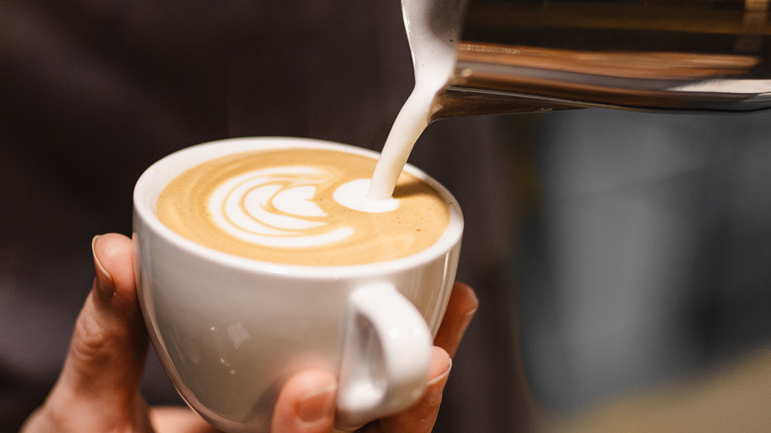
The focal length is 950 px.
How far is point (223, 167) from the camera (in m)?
0.342
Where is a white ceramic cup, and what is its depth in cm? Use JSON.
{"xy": [285, 312], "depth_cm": 26.4}
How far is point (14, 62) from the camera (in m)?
0.396
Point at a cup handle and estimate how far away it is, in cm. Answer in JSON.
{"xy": [382, 356], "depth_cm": 27.1}
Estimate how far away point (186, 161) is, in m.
0.337
